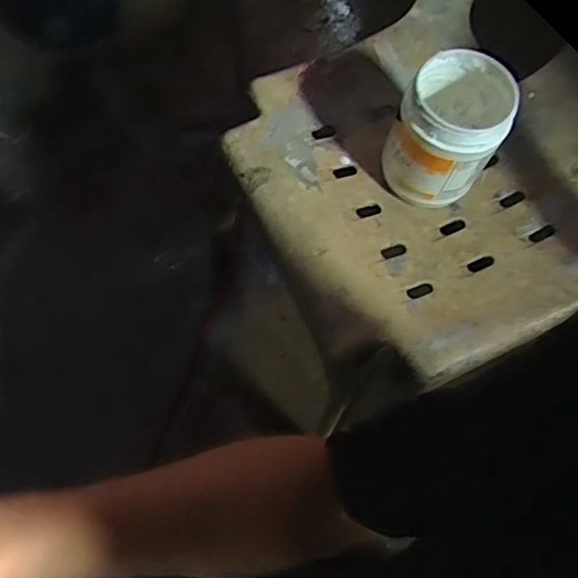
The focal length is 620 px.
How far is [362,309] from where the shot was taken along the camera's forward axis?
57.6cm

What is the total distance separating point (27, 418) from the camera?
992mm

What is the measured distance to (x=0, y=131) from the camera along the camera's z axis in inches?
43.87

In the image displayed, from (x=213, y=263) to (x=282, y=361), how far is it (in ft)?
0.648

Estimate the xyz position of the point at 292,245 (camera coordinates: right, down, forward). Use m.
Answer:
(0.003, -0.041, 0.590)

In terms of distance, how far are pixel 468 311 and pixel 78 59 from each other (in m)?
1.123

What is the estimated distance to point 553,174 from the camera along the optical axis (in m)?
0.660

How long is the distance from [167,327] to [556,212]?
60.6 cm

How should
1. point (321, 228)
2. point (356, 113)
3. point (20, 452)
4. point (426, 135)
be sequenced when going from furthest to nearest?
point (20, 452), point (356, 113), point (321, 228), point (426, 135)

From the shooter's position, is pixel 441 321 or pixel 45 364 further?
pixel 45 364

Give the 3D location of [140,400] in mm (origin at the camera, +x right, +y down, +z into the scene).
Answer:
(-246, 185, 1018)

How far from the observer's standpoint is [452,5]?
2.200ft

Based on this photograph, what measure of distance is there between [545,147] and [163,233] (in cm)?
59.1

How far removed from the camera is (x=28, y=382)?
0.991m

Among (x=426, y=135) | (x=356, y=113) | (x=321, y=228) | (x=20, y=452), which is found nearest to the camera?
(x=426, y=135)

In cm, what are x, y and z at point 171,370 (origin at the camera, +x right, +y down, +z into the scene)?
(-19.2, 13.3, 100.8)

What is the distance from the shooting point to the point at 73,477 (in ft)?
3.269

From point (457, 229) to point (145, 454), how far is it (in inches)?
25.89

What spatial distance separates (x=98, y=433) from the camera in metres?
1.013

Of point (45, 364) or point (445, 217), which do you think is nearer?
point (445, 217)

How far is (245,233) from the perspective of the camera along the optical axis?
929 millimetres

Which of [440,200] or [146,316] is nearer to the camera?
[440,200]

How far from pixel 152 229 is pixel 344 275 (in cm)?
50.7
